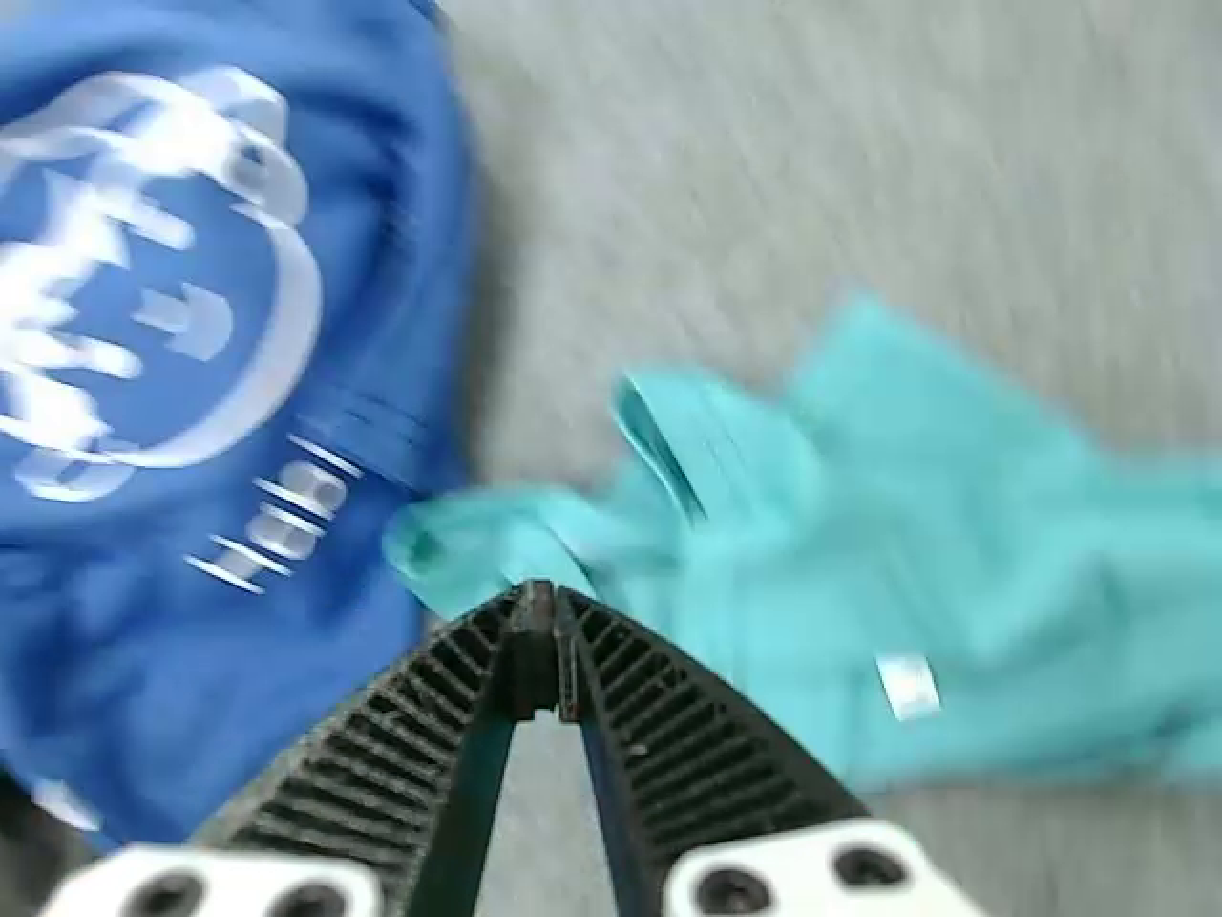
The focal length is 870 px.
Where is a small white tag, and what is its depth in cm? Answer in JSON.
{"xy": [909, 684], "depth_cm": 27.2}
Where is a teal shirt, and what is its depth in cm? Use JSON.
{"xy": [993, 516], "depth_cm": 27.9}
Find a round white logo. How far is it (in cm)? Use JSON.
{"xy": [144, 287], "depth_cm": 24.4}
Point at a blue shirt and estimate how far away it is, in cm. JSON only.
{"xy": [115, 631], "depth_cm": 26.0}
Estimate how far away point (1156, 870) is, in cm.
27.3
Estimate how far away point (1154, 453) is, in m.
0.287
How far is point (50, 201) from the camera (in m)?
0.247
